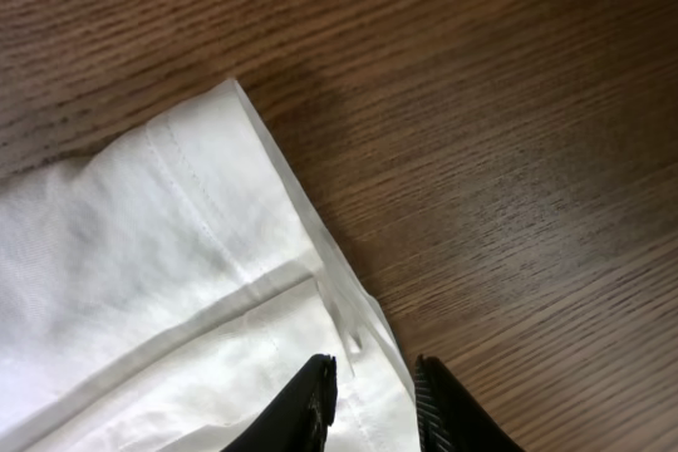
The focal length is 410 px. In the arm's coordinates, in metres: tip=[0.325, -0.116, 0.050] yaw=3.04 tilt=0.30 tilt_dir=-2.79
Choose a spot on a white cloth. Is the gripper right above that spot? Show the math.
White cloth: at (168, 286)
Going straight down, the gripper lands at: (335, 280)
Gap right in the image ≈ -0.055 m
Gap up in the image ≈ 0.002 m
Image right, in the arm's axes = (cos(yaw), sin(yaw)) = (cos(3.04), sin(3.04)) = (-0.995, 0.101)
Image up, in the arm's axes = (-sin(yaw), cos(yaw)) = (-0.101, -0.995)
Move = gap right × image right + gap up × image up = -0.055 × (-0.995, 0.101) + 0.002 × (-0.101, -0.995) = (0.055, -0.008) m
Goal = tip + move = (0.325, -0.116) + (0.055, -0.008) = (0.380, -0.124) m
Distance to move = √(0.055² + (-0.008)²) = 0.056 m
Lined up (within 0.02 m)? 0.056 ≥ 0.02, so no
